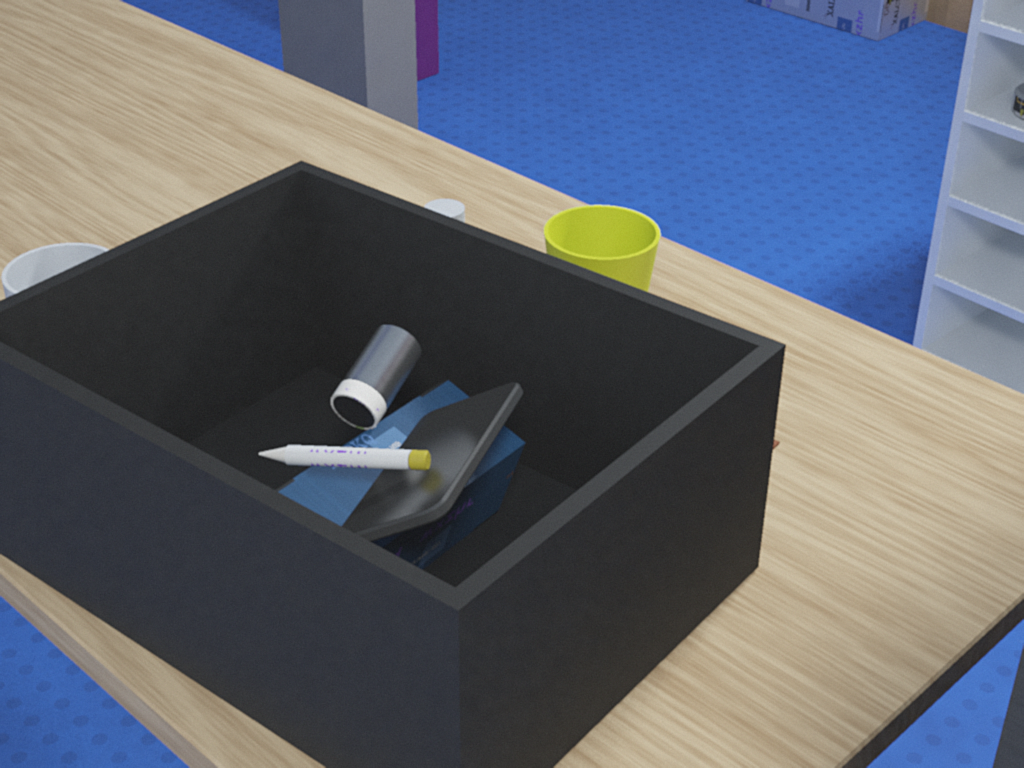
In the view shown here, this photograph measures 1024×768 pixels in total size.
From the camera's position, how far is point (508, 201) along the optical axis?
4.747 ft

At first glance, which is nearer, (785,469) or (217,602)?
(217,602)

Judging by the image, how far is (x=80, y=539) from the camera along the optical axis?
3.038 ft

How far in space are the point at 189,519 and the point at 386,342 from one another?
0.649 ft

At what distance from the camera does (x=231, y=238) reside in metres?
1.071

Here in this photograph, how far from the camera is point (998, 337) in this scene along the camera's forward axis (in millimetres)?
2434

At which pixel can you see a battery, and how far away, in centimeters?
[376,377], 96.1 centimeters

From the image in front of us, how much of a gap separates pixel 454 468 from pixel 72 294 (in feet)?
0.946

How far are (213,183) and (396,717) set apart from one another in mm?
808

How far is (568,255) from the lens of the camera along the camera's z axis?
1144 mm

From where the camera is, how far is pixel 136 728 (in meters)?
1.741

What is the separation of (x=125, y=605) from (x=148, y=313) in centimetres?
21.0

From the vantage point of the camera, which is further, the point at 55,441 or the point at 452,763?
the point at 55,441

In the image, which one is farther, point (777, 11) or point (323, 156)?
point (777, 11)

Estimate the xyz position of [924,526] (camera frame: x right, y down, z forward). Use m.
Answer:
(0.279, 0.096, 1.044)

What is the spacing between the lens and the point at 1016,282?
2.312 meters

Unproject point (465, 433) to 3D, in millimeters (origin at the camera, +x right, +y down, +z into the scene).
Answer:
(-27, 29, 909)

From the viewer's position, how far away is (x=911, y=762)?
1.708 m
